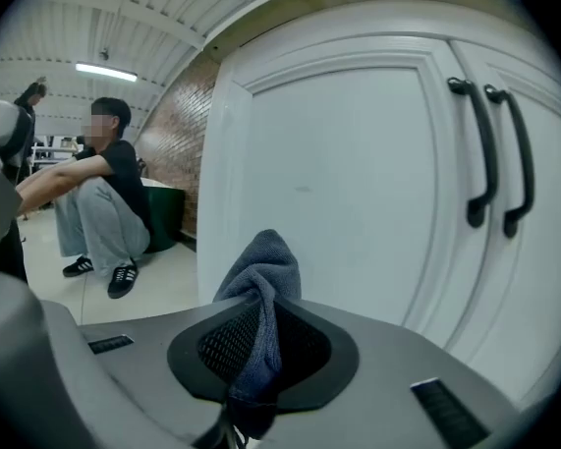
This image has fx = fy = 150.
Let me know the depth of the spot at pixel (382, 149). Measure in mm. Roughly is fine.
99
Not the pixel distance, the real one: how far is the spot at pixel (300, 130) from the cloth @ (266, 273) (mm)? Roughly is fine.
138
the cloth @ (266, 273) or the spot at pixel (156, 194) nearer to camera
cloth @ (266, 273)
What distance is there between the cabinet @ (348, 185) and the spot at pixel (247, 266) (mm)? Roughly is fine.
110
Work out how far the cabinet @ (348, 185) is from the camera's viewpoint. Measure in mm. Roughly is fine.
117
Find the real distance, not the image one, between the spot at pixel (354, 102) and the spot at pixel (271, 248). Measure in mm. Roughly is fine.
151
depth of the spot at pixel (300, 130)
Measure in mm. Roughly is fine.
132
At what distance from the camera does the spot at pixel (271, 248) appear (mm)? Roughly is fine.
128
